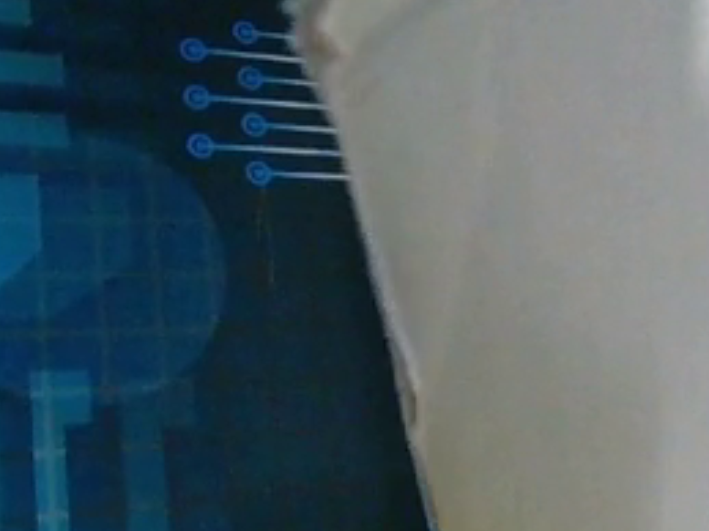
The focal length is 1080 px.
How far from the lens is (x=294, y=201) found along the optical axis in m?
0.800

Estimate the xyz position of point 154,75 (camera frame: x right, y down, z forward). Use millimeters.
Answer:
(-135, -132, 792)

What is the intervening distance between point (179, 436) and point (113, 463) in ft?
0.142

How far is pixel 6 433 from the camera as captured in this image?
2.256 ft

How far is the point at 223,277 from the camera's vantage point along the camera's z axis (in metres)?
0.762

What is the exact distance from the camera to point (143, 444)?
2.336 ft

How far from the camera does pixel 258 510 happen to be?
0.723 m

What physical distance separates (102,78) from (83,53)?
0.81 inches

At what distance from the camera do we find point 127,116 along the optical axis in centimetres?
77.5

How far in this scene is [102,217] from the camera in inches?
29.45

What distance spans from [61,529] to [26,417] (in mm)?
71

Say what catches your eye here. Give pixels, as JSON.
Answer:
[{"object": "cream inner panel", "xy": [699, 162]}]

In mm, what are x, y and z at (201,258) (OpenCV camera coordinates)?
(-101, -4, 763)

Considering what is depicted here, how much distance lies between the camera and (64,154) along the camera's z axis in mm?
753

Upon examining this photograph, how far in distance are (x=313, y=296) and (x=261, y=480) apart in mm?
135
